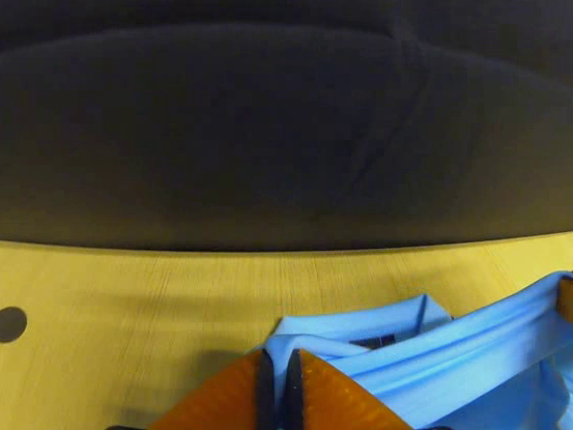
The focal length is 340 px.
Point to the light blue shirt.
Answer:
[492, 375]

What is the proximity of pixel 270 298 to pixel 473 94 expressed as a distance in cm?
25.4

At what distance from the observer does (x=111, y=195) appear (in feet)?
0.77

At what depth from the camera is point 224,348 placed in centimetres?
26.7

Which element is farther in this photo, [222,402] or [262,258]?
[262,258]

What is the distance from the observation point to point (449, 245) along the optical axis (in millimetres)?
360

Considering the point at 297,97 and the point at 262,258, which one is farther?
the point at 262,258

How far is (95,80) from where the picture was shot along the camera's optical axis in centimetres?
14.5

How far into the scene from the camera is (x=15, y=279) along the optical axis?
0.29 m

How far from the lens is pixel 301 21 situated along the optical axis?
0.13 metres

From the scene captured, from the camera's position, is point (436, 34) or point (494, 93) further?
point (494, 93)

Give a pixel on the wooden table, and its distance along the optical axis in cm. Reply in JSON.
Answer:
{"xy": [120, 333], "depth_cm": 26.2}

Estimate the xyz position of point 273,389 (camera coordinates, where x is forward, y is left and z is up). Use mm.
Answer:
(100, 5, -67)

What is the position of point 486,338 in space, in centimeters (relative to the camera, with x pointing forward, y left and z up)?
(14.6, -10.7, -7.6)

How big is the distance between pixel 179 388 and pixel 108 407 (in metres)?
0.07

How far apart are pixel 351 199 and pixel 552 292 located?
168mm

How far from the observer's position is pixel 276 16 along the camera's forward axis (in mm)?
128

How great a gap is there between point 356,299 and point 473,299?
123 mm

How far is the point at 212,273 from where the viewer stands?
1.055 ft
